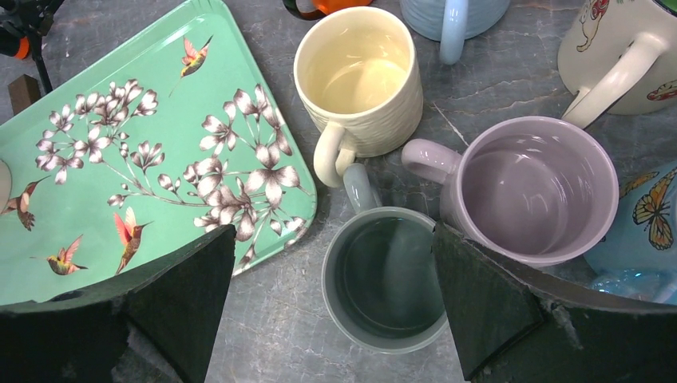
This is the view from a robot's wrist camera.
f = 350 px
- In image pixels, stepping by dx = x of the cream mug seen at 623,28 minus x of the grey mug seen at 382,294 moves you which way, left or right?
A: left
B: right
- B
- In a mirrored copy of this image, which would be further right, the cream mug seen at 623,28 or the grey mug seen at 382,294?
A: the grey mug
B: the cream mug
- A
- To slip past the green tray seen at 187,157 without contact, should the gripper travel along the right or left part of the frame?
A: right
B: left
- A
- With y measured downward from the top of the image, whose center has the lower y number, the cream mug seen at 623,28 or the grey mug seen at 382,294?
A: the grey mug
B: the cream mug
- B
